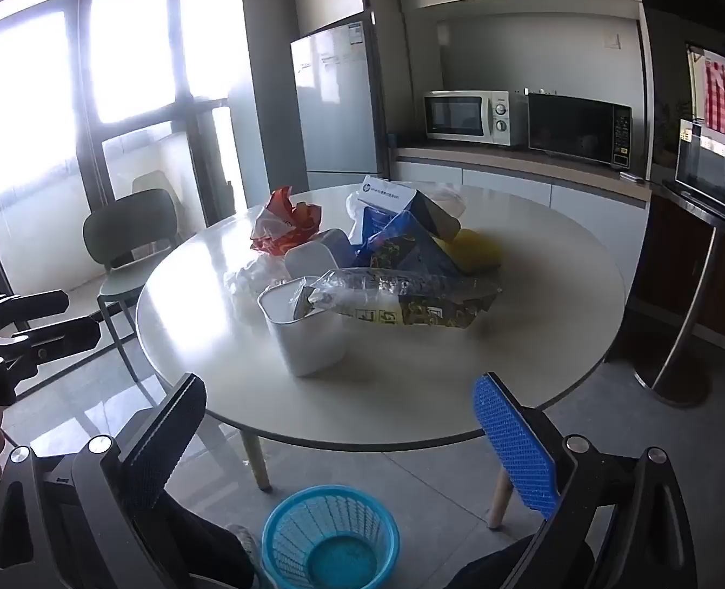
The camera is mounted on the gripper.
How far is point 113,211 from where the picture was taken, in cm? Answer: 124.6 cm
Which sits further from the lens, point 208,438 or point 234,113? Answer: point 234,113
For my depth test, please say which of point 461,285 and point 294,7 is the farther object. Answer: point 294,7
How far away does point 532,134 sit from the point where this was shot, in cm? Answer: 110.5 cm
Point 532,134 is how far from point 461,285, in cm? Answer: 116.0 cm
